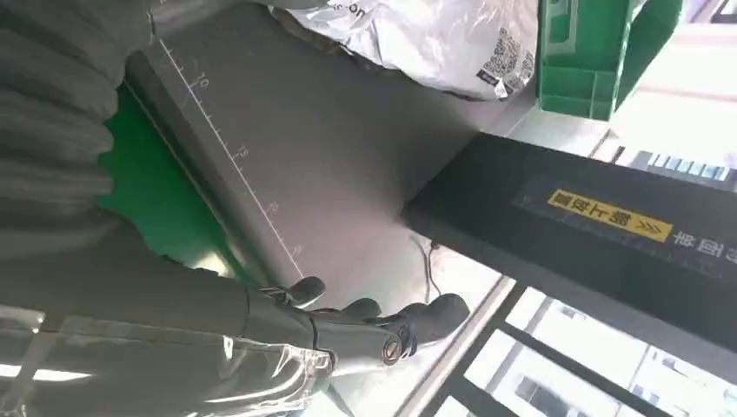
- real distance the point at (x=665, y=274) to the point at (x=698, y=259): 27 millimeters
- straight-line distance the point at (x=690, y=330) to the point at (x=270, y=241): 302 millimeters
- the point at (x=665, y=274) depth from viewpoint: 278 millimeters
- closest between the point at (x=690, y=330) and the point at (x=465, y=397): the point at (x=690, y=330)
